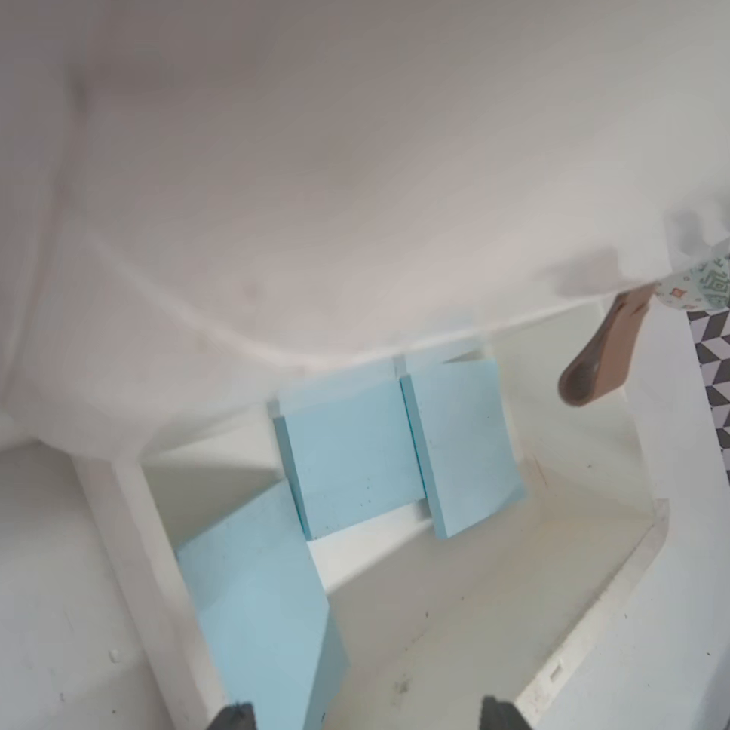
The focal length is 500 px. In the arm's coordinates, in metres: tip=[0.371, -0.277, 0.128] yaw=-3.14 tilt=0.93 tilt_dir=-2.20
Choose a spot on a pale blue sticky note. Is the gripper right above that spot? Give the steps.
Pale blue sticky note: at (452, 394)
Where the gripper would land: (162, 645)
Offset right in the image: about 0.135 m
Offset up in the image: about 0.106 m
Image right, in the arm's axes = (cos(yaw), sin(yaw)) = (cos(-3.14), sin(-3.14)) = (-1.000, -0.002)
Image up, in the arm's axes = (-sin(yaw), cos(yaw)) = (0.002, -1.000)
Move = offset right * image right + offset up * image up = 0.135 * (-1.000, -0.002) + 0.106 * (0.002, -1.000) = (-0.135, -0.106) m
Goal = tip + move = (0.371, -0.277) + (-0.135, -0.106) = (0.236, -0.383) m
Length of the move = sqrt((-0.135)^2 + (-0.106)^2) = 0.172 m
Lined up (within 0.02 m)? 0.172 >= 0.02, so no
